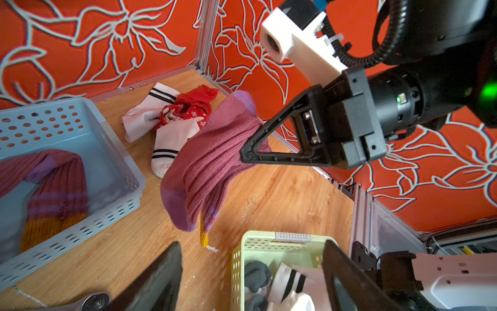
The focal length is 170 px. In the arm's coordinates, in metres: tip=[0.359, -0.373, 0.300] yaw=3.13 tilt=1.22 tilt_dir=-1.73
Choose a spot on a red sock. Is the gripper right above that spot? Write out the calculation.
Red sock: pixel (193, 105)
Going straight down, the gripper lands at: (190, 292)
Gap right in the picture ≈ -0.083 m
Gap up in the picture ≈ 0.372 m
Picture right, in the arm's axes = (cos(yaw), sin(yaw)) = (cos(3.13), sin(3.13)) = (-1.000, 0.012)
Picture up, in the arm's axes = (-sin(yaw), cos(yaw)) = (-0.012, -1.000)
Move = gap right × picture right + gap up × picture up = -0.083 × (-1.000, 0.012) + 0.372 × (-0.012, -1.000) = (0.079, -0.373) m
Goal = tip + move = (0.359, -0.373) + (0.079, -0.373) = (0.438, -0.746) m
Distance to move = √(0.079² + (-0.373)²) = 0.381 m
Lined up (within 0.02 m)? 0.381 ≥ 0.02, so no
